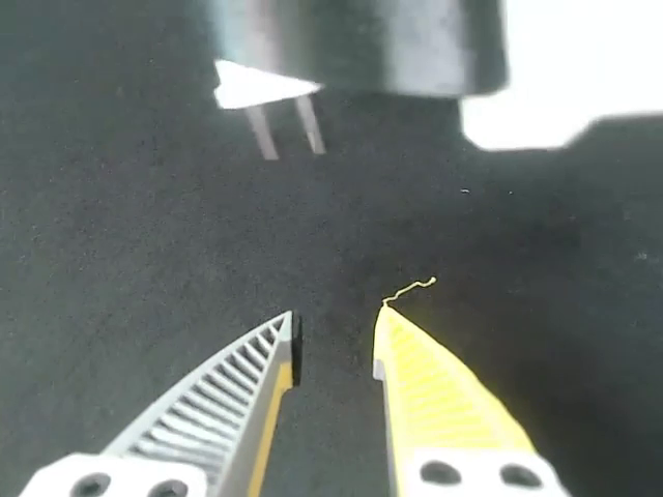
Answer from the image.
1. Which is closer to where the photo was taken from, point (634,223) or point (96,303)? Tell me briefly.
Point (634,223), it seems.
2. Where along the depth axis is point (178,82), counting from the camera? Tell me briefly.
Point (178,82) sits about 0.256 m away.
3. How far is point (518,88) from where the picture was taken? Tell me briefly.
I'd estimate 0.211 m.
